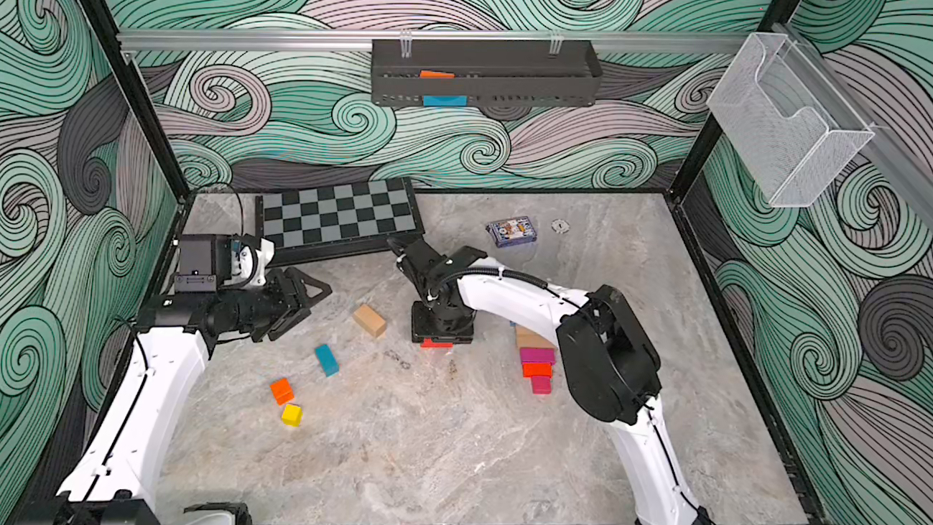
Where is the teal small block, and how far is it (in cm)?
(330, 364), 94.0 cm
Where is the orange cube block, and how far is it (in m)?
(281, 391), 0.896 m
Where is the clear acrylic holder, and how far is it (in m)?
(784, 118), 0.795 m
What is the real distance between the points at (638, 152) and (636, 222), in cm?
16.5
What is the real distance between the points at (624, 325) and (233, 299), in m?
0.471
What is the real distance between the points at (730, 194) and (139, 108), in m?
1.234
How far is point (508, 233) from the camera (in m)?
1.133
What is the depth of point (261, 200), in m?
1.169
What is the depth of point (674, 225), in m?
1.187
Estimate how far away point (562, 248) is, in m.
1.135
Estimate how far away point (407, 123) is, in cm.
113.7
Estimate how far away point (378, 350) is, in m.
0.974
